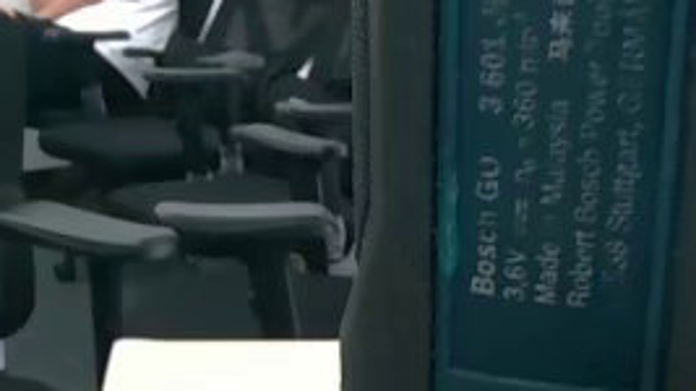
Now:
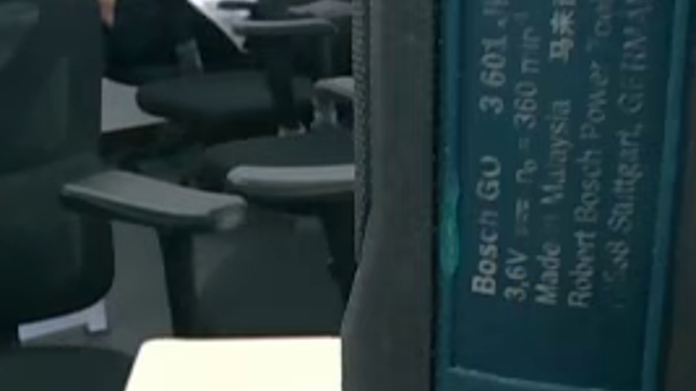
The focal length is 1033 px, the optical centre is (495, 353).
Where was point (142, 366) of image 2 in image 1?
[116, 362]
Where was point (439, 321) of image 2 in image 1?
on the gripper
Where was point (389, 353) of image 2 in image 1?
on the gripper
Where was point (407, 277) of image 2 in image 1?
on the gripper
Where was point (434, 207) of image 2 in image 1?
on the gripper
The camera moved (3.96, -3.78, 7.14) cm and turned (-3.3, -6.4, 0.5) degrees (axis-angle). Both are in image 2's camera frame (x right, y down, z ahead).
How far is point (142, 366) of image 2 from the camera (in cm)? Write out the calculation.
Match in image 1: (116, 362)
Lens distortion: small
Without the rotation = (116, 362) rotated by (3.3, 6.4, -0.5) degrees = (242, 306)
Shift in x = 242 - 142 = 100 px
Pixels from centre = 242 - 495 = -253 px
Depth = (focal length * move right - pixels from centre * move ahead) / shift = (1033 * 3.96 - (-253) * 7.14) / 100 = (4090.68 - (-1806.42)) / 100 = 5897.1 / 100 = 59.0 cm
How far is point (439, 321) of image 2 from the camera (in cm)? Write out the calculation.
Match in image 1: it moves with the camera, so can't triangulate
Depth ≈ 6.4 cm
